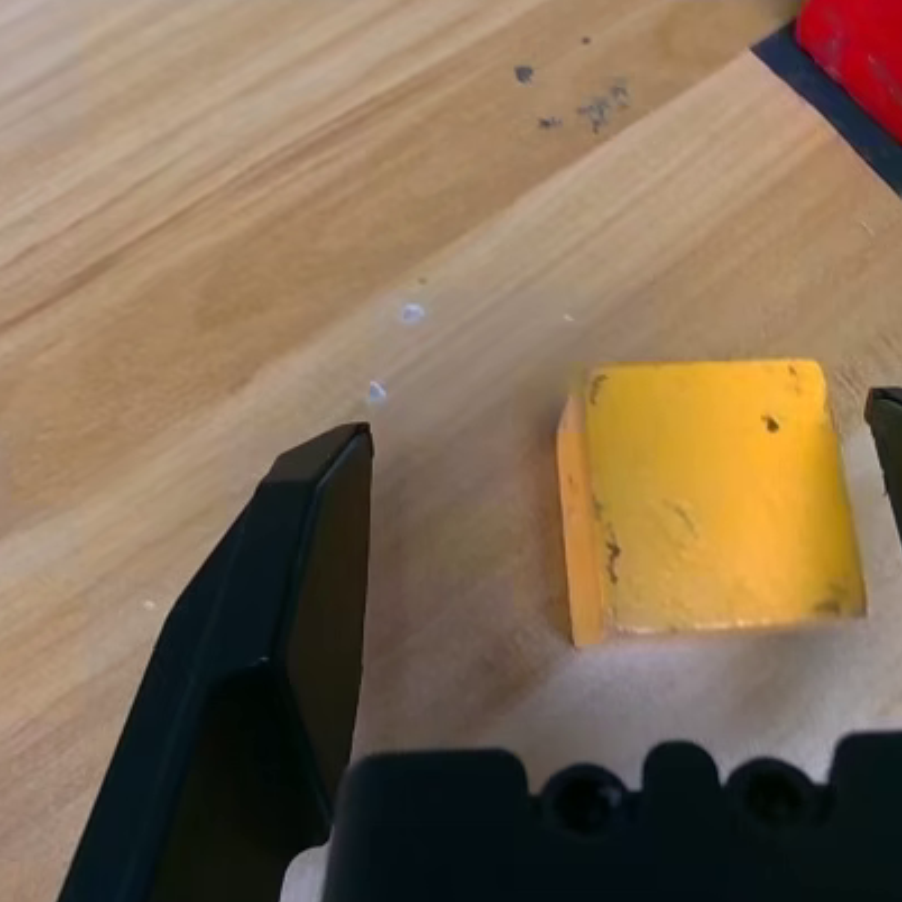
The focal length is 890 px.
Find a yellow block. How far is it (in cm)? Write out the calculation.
Location: (701, 470)
Edges: (695, 364), (720, 626)
Size in the image = √((720 - 695)² + (626 - 364)²) = 263 px
Actual size ≈ 3.9 cm
Distance from the camera = focal length × actual size / size in the image = 890 × 3.9 / 263 = 13.2 cm
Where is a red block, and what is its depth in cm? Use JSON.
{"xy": [900, 21], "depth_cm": 17.4}
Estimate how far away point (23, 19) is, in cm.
19.8
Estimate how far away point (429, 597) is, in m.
0.161
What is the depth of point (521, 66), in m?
0.198
